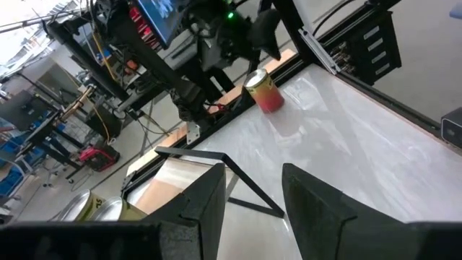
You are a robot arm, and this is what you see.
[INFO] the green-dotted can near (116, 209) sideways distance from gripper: 13.0cm to the left
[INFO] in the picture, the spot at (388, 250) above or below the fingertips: below
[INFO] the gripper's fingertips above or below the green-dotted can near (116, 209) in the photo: above
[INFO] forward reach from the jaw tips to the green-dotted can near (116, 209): 10.0cm
